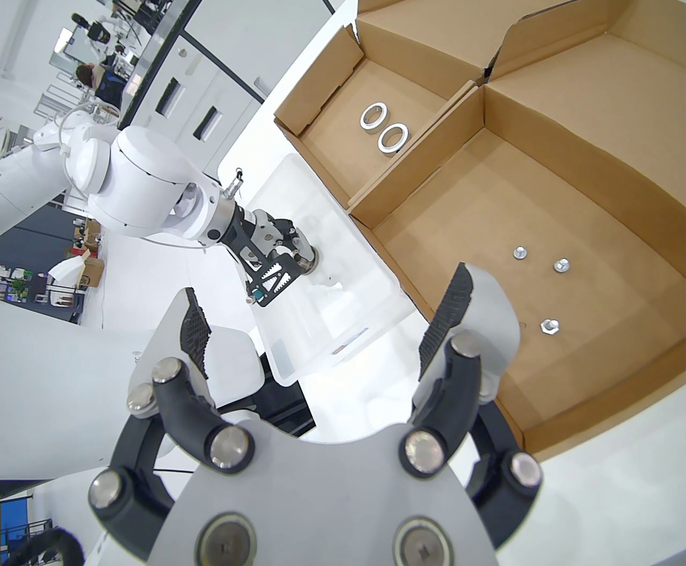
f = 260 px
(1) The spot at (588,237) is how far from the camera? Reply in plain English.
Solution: Estimated at 24 cm.
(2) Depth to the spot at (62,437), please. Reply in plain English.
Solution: 29 cm or so.
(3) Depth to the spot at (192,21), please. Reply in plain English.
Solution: Estimated at 67 cm.
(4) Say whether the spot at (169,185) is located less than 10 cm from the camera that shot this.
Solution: No.
